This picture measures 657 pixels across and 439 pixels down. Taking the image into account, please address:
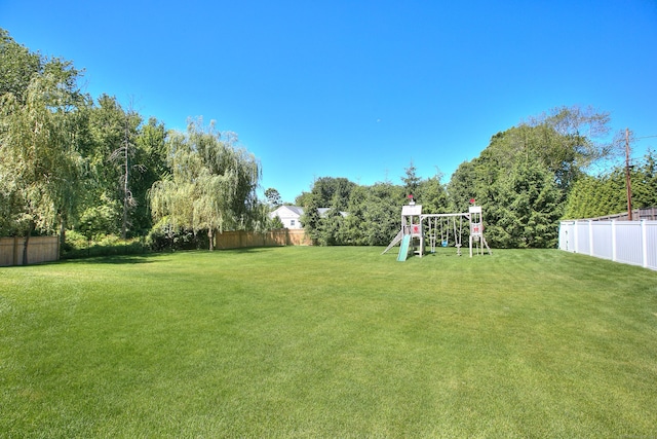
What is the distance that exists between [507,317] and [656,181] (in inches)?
838

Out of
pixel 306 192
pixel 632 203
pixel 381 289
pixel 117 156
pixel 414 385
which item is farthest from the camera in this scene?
pixel 306 192

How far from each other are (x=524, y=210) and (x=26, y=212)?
24667 millimetres

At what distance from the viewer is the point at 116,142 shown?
25.3 m

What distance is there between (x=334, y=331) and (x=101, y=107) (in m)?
28.8

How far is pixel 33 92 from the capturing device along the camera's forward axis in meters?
13.3

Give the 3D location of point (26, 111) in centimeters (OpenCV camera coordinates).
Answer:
(-1140, -406, 1306)

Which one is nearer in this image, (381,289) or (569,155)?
(381,289)

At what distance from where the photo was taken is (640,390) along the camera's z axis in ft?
9.84

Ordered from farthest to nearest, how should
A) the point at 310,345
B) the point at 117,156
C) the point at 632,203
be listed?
the point at 117,156 → the point at 632,203 → the point at 310,345

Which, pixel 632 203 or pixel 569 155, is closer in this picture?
pixel 632 203

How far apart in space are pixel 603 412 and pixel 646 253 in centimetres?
1009

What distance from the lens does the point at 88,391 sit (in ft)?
9.66

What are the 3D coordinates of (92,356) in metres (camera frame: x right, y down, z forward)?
(-2.44, 1.42, 3.59)

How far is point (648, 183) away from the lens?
19594mm

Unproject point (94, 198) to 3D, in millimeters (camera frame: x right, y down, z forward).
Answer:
(-14063, -1236, 20859)

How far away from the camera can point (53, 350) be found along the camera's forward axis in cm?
365

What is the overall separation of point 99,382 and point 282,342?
72.8 inches

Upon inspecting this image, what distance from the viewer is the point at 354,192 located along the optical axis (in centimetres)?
2819

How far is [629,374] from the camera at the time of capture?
3305mm

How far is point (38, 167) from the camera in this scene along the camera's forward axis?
13.3 meters

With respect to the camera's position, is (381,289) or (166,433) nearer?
(166,433)

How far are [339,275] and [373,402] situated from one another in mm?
7296
